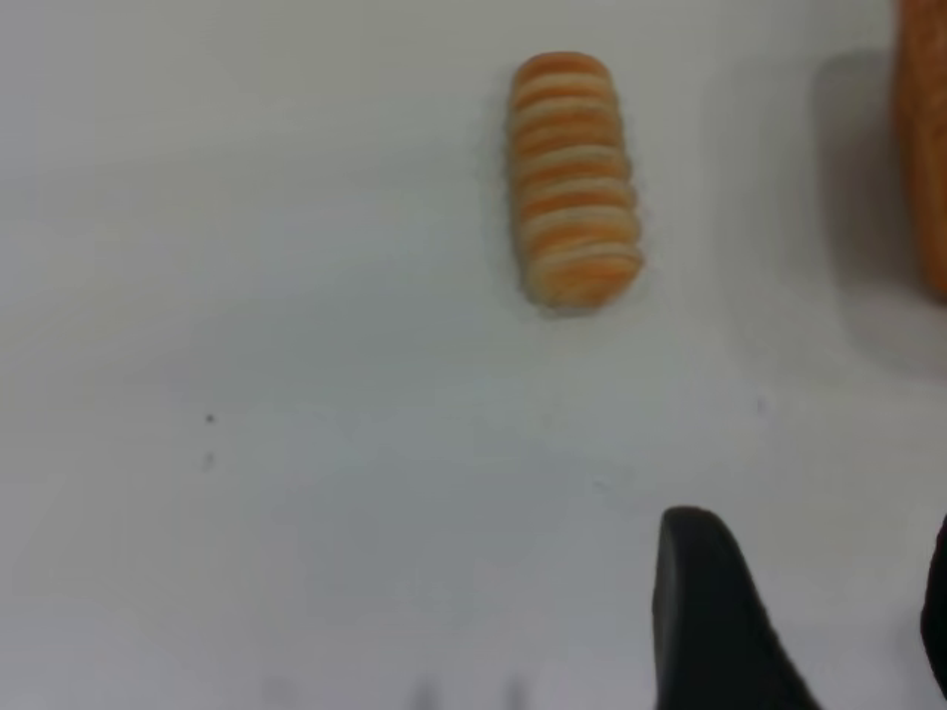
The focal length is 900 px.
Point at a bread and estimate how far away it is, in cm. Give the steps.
Location: (570, 170)
Edges: (512, 186), (628, 175)
Size in the image = √((628 − 512)² + (186 − 175)²) = 117 px
Real size ≈ 6.0 cm
Depth = focal length × real size / size in the image = 900 × 6.0 / 117 = 46.2 cm
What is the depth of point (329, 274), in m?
0.47
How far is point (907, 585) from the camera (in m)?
0.43
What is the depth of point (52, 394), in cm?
44.3
